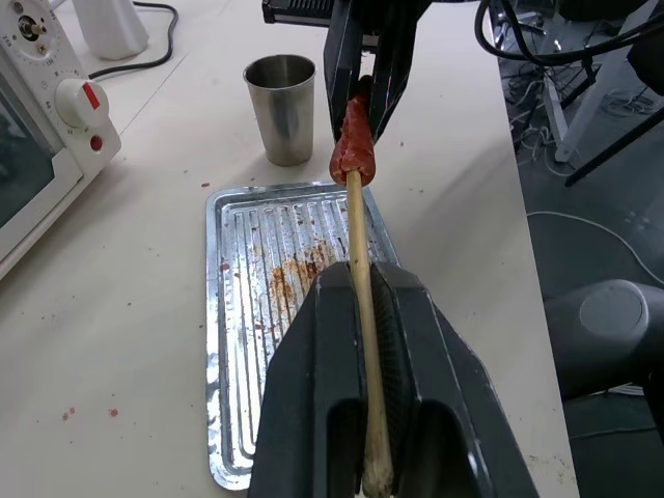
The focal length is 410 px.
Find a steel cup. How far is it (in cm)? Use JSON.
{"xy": [281, 109], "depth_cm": 33.8}
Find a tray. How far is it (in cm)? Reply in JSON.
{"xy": [244, 343], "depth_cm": 25.7}
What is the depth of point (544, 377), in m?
0.226
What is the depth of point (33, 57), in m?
0.279
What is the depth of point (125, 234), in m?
0.334
